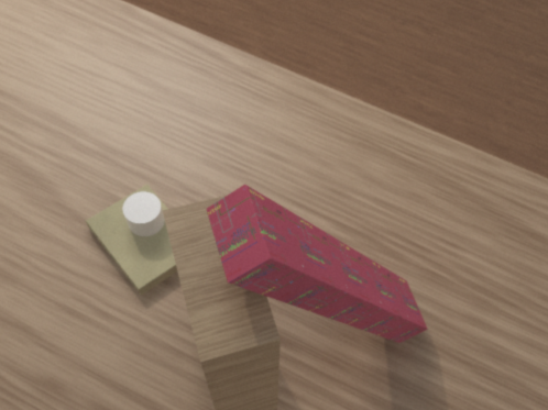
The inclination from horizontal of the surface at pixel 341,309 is 90 deg.
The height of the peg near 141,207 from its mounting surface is 0.022 m.
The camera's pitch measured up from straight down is 32 deg.
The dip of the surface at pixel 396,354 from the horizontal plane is 0 deg.
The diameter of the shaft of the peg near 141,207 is 0.031 m.
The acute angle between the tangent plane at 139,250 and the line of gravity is 90 deg.
